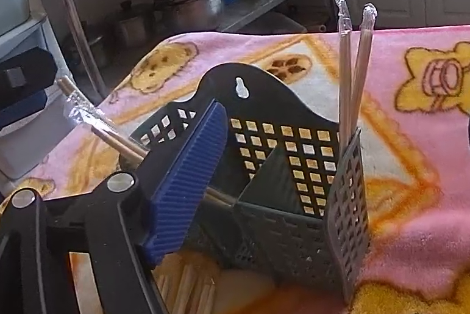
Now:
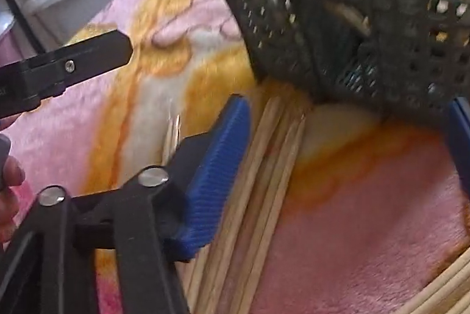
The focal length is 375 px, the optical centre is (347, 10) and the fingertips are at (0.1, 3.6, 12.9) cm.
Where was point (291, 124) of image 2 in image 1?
[204, 288]
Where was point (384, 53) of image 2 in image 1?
[261, 243]
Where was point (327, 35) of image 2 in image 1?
[219, 222]
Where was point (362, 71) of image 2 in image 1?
[250, 252]
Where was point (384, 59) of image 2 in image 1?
[262, 246]
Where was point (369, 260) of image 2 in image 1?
out of view
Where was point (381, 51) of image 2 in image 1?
[258, 241]
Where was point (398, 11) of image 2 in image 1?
[262, 219]
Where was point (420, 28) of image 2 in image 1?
[282, 231]
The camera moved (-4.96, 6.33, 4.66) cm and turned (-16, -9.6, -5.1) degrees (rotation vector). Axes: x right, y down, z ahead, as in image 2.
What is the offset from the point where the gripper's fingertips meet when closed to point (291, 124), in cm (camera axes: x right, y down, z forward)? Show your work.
In image 1: (204, 288)
Lens distortion: too large to triangulate
Estimated depth ≈ 24.9 cm
Right of the camera ≈ -3.8 cm
Down from the camera ≈ 7.8 cm
Offset = (right, down, depth) - fingertips = (-3.8, 7.8, 24.9) - (0.1, 3.6, 12.9) = (-3.9, 4.2, 12.0) cm
Would closing now pinch that exact spot? no
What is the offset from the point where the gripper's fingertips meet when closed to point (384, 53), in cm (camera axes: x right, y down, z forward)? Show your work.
In image 1: (261, 243)
Lens distortion: too large to triangulate
Estimated depth ≈ 20.6 cm
Right of the camera = (x - centre x) * depth / focal length = (384 - 347) * 20.6 / 375 = 2.0 cm
Down from the camera = (y - centre y) * depth / focal length = (53 - 10) * 20.6 / 375 = 2.4 cm
Offset = (right, down, depth) - fingertips = (2.0, 2.4, 20.6) - (0.1, 3.6, 12.9) = (1.9, -1.2, 7.7) cm
Would closing now pinch that exact spot? no
